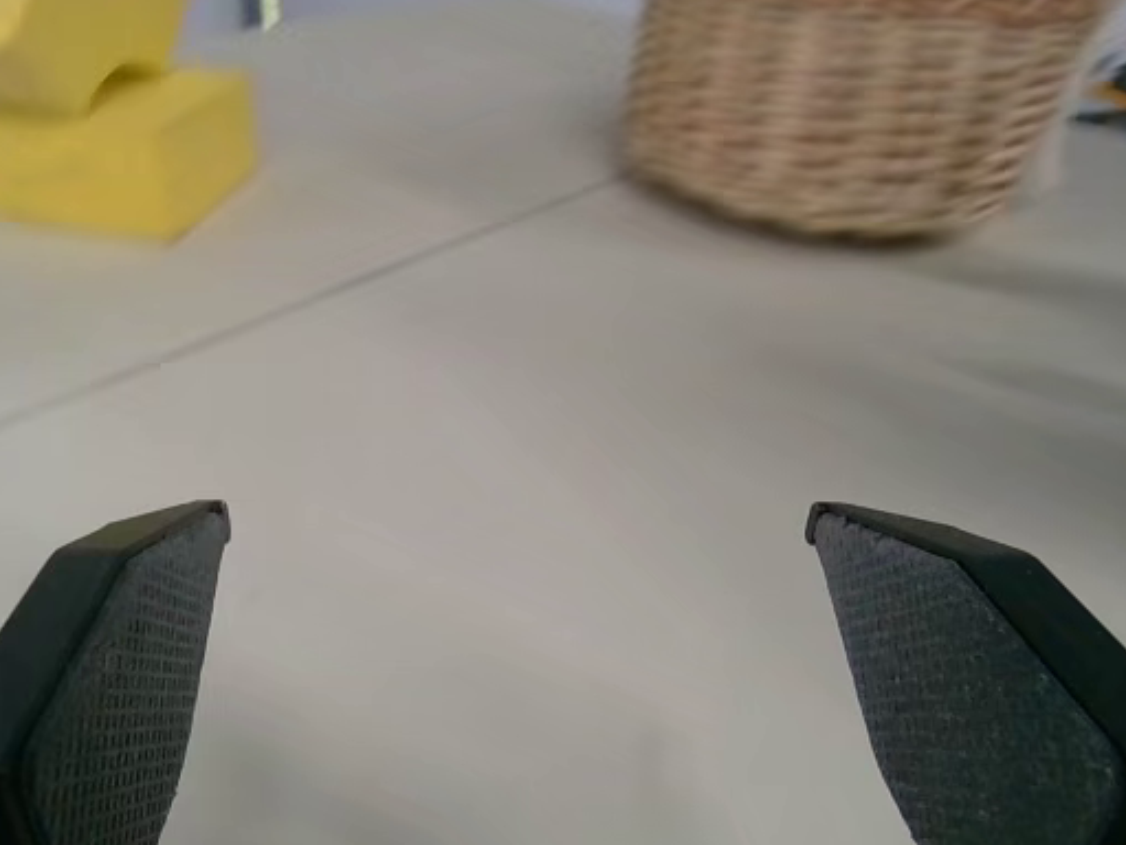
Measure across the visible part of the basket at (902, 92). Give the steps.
Actual span ≈ 19.6 cm
Endpoints: (627, 92), (1085, 92)
Span in the image = 1085 - 627 = 458 px
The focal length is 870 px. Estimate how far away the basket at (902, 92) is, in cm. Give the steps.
Distance from the camera = focal length * actual span / span in the image = 870 * 19.6 / 458 = 37.2 cm
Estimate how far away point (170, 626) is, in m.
0.086
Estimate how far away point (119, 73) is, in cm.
39.8
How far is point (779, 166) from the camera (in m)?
0.376
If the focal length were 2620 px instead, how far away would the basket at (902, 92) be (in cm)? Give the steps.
Distance from the camera = focal length * actual span / span in the image = 2620 * 19.6 / 458 = 112.1 cm
